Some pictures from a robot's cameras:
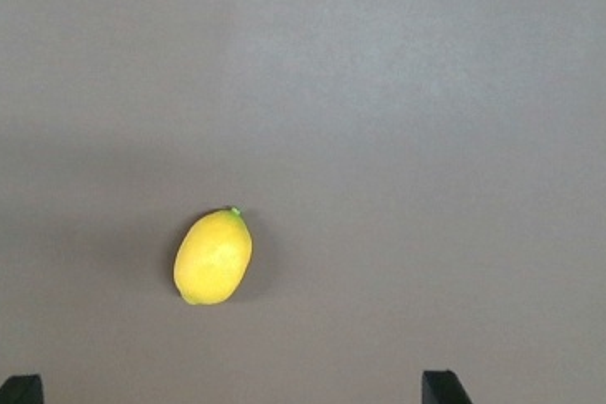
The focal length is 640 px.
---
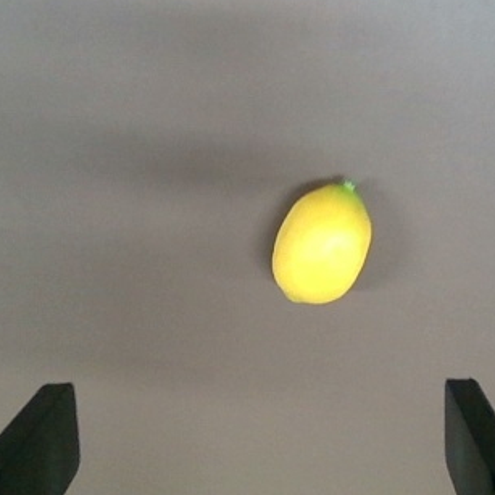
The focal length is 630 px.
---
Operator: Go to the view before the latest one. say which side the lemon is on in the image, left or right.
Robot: Left.
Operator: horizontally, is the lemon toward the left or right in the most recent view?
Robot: Right.
